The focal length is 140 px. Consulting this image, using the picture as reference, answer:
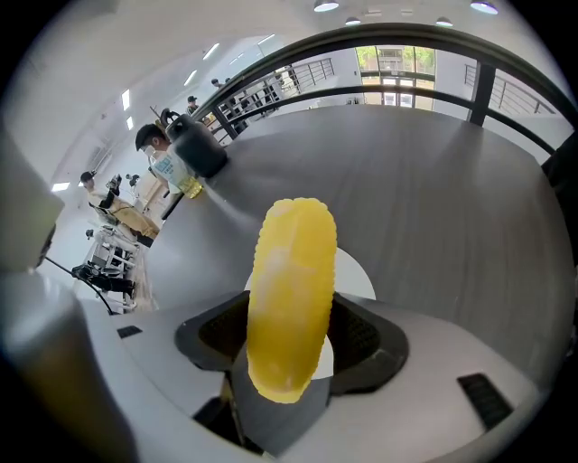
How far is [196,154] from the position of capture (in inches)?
15.14

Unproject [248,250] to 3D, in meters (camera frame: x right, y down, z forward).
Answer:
(-0.068, 0.031, 0.230)

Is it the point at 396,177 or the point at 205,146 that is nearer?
the point at 396,177

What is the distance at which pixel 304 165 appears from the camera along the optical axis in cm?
27.4

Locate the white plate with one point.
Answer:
[357,270]

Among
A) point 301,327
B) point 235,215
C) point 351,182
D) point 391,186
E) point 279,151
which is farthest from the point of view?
point 279,151

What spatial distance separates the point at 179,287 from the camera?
0.264 meters

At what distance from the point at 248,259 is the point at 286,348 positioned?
171mm

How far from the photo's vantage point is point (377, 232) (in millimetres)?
157

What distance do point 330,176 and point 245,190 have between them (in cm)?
20.1

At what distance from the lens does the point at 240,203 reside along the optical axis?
0.989 ft

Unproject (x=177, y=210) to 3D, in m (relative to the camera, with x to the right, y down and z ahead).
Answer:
(-0.460, -0.090, 0.477)

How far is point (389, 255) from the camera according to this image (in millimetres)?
139

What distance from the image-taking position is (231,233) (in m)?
0.266

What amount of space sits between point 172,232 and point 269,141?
462mm

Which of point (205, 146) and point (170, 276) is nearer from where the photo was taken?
point (170, 276)

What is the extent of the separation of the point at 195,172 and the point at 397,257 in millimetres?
614

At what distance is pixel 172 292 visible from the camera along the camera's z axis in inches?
10.49
